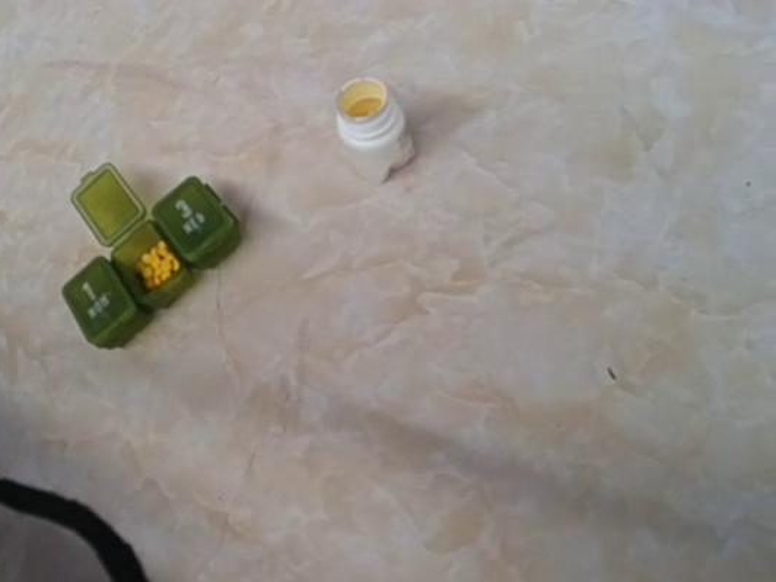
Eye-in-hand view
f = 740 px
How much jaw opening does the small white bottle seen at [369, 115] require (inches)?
roughly 1.1 in
